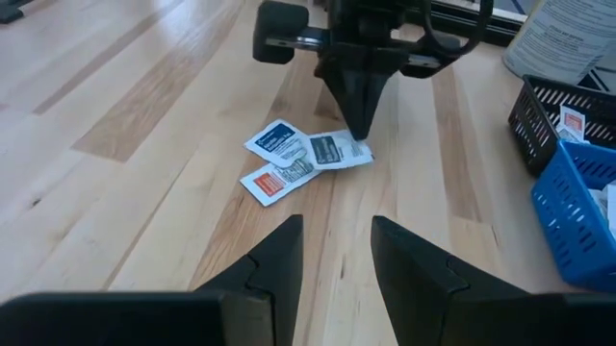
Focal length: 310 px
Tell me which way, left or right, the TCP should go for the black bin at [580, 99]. right
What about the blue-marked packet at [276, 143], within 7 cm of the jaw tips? nope
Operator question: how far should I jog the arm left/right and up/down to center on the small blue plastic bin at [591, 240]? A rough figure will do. right 18 cm / down 6 cm
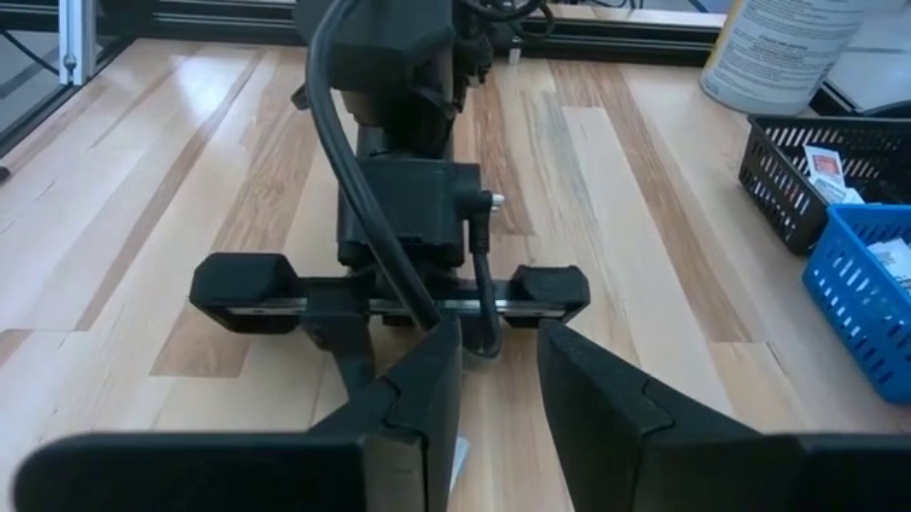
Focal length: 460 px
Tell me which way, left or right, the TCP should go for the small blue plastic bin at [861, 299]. right
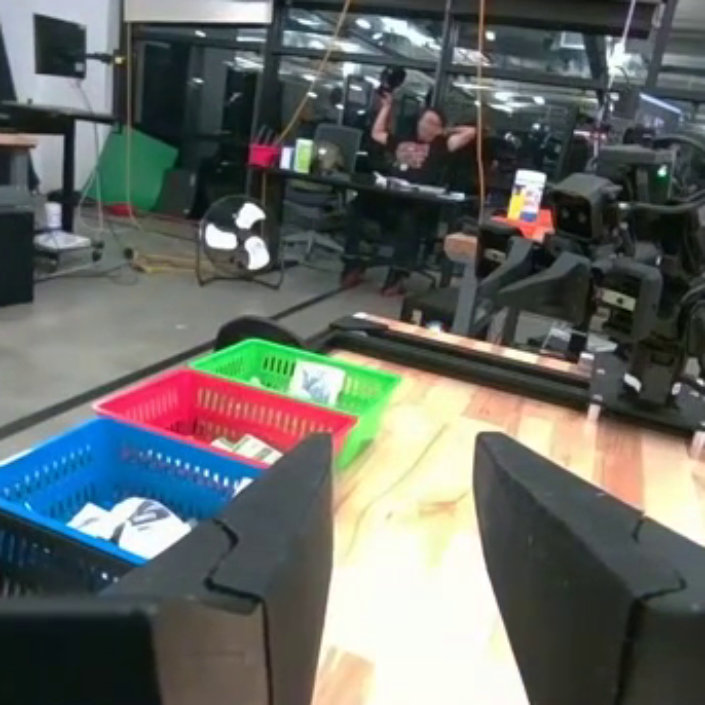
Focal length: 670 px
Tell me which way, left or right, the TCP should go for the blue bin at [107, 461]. left
